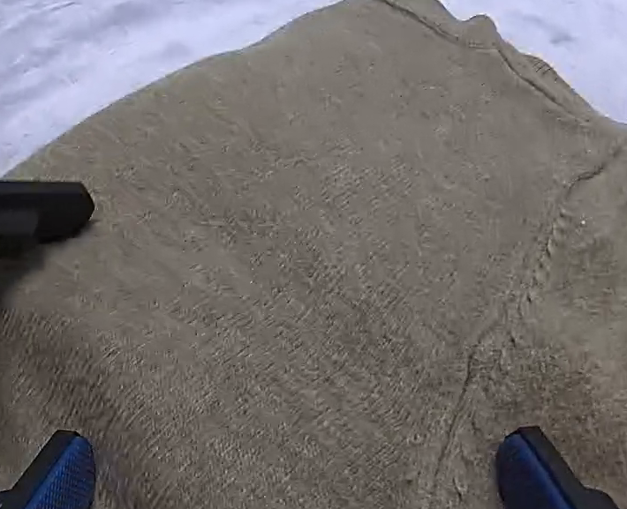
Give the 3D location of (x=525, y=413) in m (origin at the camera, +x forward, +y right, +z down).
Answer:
(0.100, 0.043, 0.031)

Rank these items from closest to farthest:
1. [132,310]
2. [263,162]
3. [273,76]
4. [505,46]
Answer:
[132,310]
[263,162]
[273,76]
[505,46]

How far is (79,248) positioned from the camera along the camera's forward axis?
0.433ft

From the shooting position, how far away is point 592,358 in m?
0.11

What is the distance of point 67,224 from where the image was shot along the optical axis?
132 mm

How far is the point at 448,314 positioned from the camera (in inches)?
4.63

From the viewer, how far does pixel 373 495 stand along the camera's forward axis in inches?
3.55

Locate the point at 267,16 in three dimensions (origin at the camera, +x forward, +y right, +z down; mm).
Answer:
(289, -25, -137)

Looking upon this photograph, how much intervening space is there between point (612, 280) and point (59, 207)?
0.14 metres

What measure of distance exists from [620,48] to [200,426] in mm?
299

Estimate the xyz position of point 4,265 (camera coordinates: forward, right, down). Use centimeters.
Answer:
(12.9, -8.3, 0.2)

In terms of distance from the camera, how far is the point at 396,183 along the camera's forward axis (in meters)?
0.15

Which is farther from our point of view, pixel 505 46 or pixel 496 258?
pixel 505 46

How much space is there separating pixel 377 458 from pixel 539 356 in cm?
4.2

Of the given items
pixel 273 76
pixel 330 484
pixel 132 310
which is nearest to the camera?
pixel 330 484

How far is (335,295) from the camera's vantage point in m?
0.12

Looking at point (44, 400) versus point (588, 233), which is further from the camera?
point (588, 233)

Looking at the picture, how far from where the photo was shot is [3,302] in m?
0.12

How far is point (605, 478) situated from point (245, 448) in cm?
7.3

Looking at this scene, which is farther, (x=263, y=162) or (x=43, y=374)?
(x=263, y=162)

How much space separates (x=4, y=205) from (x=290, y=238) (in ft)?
0.23

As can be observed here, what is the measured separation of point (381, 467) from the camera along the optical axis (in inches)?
3.70

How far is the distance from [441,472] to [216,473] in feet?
0.14
